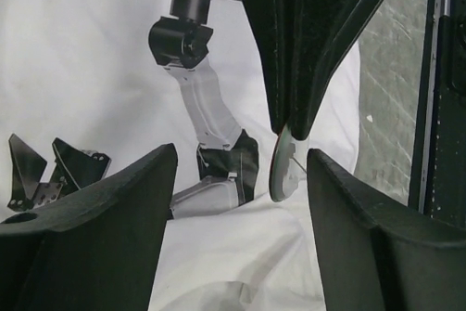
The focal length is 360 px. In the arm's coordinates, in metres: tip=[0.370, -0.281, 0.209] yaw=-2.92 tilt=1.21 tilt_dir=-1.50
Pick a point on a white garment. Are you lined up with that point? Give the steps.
White garment: pixel (56, 12)
Where the gripper would land if lowered vertically: (166, 191)
Gap right in the picture ≈ -0.109 m
Gap up in the picture ≈ 0.148 m
Picture right, in the arm's axes = (cos(yaw), sin(yaw)) = (cos(-2.92), sin(-2.92)) = (-0.976, -0.220)
Picture up, in the arm's axes = (-sin(yaw), cos(yaw)) = (0.220, -0.976)
Move = gap right × picture right + gap up × picture up = -0.109 × (-0.976, -0.220) + 0.148 × (0.220, -0.976) = (0.139, -0.120) m
Target = tip + move = (0.370, -0.281) + (0.139, -0.120) = (0.509, -0.401) m
Distance to move = √(0.139² + (-0.120)²) = 0.184 m
Lined up (within 0.02 m)? 0.184 ≥ 0.02, so no
